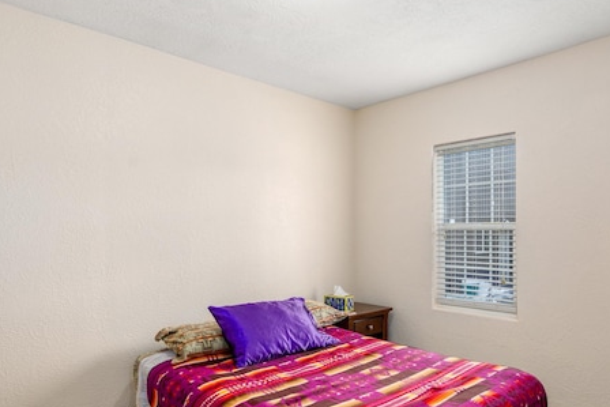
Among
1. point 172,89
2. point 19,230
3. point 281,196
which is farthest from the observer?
point 281,196

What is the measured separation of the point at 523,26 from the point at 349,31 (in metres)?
1.05

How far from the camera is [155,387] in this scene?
237cm

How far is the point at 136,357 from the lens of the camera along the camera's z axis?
2803mm

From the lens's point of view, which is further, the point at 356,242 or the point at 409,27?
the point at 356,242

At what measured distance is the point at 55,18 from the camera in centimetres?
266

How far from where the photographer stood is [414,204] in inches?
146

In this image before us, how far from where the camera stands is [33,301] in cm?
249

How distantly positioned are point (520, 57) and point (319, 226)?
2122 mm

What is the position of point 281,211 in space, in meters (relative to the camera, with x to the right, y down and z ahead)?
(-0.20, 0.08, 3.69)

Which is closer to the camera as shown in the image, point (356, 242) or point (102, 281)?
point (102, 281)

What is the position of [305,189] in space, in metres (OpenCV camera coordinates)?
(0.01, -0.12, 3.89)

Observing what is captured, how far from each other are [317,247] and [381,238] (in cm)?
61

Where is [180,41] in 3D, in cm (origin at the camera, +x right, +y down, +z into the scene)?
(-81, -106, 291)

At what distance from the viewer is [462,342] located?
3.25 meters

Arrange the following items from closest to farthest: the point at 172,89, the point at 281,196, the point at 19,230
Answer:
the point at 19,230
the point at 172,89
the point at 281,196

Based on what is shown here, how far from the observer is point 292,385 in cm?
208

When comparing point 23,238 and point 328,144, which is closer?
point 23,238

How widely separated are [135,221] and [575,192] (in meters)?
2.93

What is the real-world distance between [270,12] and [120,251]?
1739 mm

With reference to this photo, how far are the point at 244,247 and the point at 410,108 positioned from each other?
1905mm

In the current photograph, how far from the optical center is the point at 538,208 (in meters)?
2.90

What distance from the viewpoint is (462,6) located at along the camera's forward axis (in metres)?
2.33
